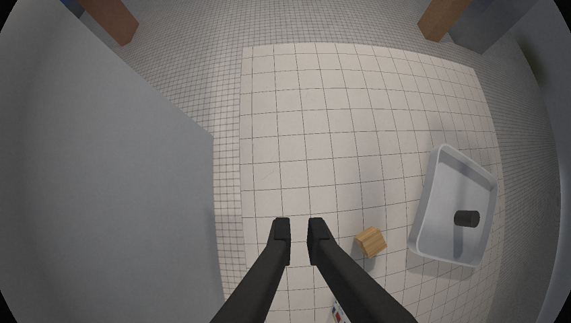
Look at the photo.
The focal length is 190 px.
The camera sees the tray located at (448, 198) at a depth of 11.6 inches.
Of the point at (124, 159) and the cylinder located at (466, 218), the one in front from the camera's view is the cylinder located at (466, 218).
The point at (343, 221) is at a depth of 11.9 inches.
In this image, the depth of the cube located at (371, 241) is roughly 10.2 inches.
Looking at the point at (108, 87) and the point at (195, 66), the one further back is the point at (195, 66).
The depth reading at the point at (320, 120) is 13.1 inches.
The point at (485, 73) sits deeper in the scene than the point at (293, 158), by 27.9 inches.
